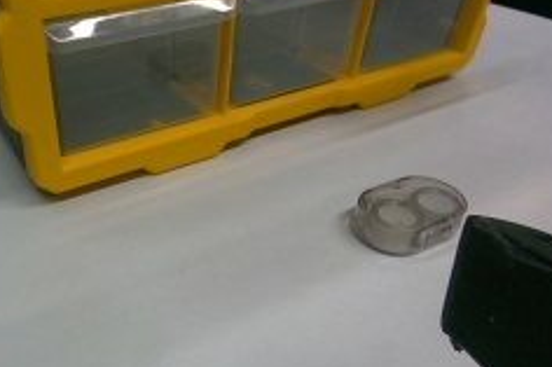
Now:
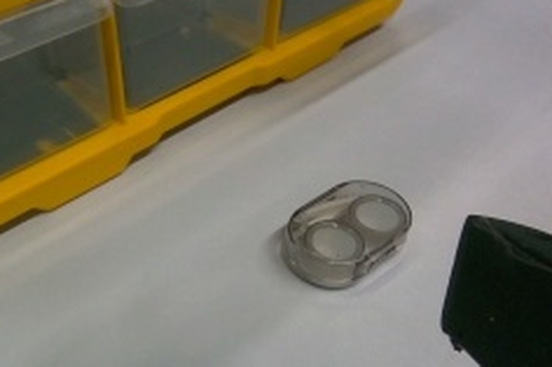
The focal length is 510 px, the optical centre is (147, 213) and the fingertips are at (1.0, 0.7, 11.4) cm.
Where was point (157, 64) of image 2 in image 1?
[255, 76]
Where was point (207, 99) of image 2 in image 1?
[293, 108]
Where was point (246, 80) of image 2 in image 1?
[328, 99]
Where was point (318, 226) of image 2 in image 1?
[384, 203]
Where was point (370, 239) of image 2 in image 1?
[428, 216]
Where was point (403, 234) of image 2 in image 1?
[458, 217]
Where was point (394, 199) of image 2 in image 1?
[451, 192]
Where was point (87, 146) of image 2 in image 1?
[193, 126]
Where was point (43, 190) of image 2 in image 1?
[153, 154]
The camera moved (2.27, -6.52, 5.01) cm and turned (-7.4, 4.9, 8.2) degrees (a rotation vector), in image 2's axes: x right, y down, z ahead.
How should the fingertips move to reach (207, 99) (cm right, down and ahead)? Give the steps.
In image 1: (293, 108)
Lens distortion: small
Without the rotation = (293, 108) rotated by (7.4, -4.9, -8.2) degrees = (230, 23)
Shift in y = 23 − 99 = -76 px
Pixels from centre = 23 − 213 = -190 px
Depth = (focal length × move down − pixels from centre × move ahead) ÷ shift = (510 × (-6.52) − (-190) × 5.01) ÷ (-76) = (-3325.2 − (-951.9)) ÷ (-76) = -2373.3 ÷ (-76) = 31.2 cm
Right of the camera = (x − centre x) × depth ÷ focal length = (207 − 147) × 31.2 ÷ 510 = 3.7 cm
Down from the camera = (y − centre y) × depth ÷ focal length = (99 − 213) × 31.2 ÷ 510 = -7.0 cm
Offset = (right, down, depth) − fingertips = (3.7, -7.0, 31.2) − (1.0, 0.7, 11.4) = (2.7, -7.7, 19.8) cm
If I closed now, would that point be between the fingertips? no
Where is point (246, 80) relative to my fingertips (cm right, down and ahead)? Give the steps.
In image 1: (328, 99)
Lens distortion: small
Without the rotation = (328, 99) rotated by (7.4, -4.9, -8.2) degrees = (264, 9)
Shift in y = 9 − 80 = -71 px
Pixels from centre = 9 − 213 = -204 px
Depth = (focal length × move down − pixels from centre × move ahead) ÷ shift = (510 × (-6.52) − (-204) × 5.01) ÷ (-71) = (-3325.2 − (-1022.04)) ÷ (-71) = -2303.16 ÷ (-71) = 32.4 cm
Right of the camera = (x − centre x) × depth ÷ focal length = (246 − 147) × 32.4 ÷ 510 = 6.3 cm
Down from the camera = (y − centre y) × depth ÷ focal length = (80 − 213) × 32.4 ÷ 510 = -8.4 cm
Offset = (right, down, depth) − fingertips = (6.3, -8.4, 32.4) − (1.0, 0.7, 11.4) = (5.3, -9.1, 21.0) cm
If I closed now, would that point be between the fingertips? no
